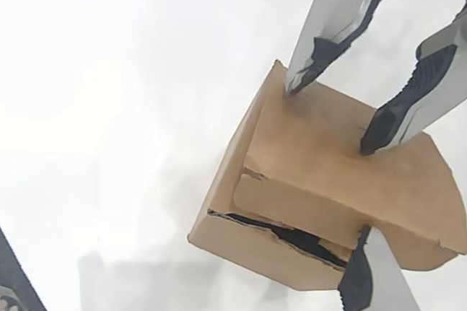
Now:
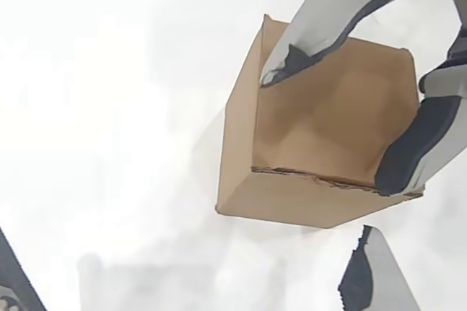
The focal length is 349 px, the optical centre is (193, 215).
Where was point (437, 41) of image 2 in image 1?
[428, 33]
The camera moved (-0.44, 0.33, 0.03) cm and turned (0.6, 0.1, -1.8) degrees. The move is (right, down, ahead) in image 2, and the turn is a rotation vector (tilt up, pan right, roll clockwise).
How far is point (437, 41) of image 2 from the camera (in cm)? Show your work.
In image 1: (428, 33)
Lens distortion: too large to triangulate
Depth by eye ~ 28.1 cm
